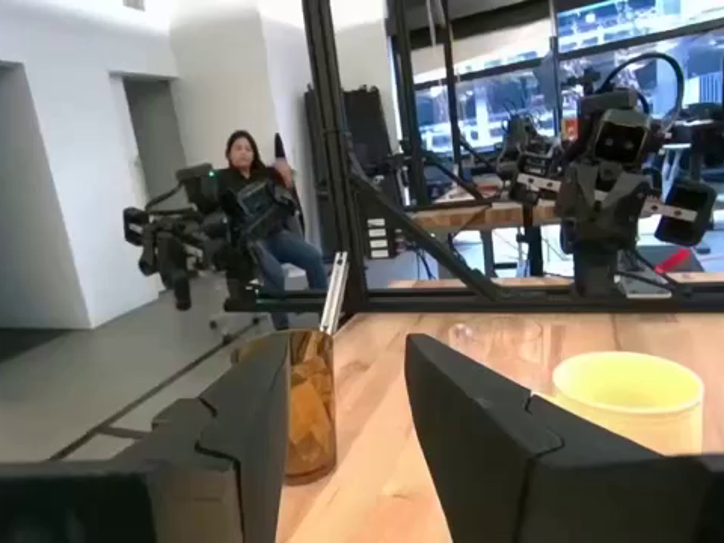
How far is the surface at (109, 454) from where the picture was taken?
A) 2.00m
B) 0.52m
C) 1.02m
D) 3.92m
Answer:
A
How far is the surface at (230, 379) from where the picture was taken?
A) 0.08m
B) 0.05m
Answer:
A
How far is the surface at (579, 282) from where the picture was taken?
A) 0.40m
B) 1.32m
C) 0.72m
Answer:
C
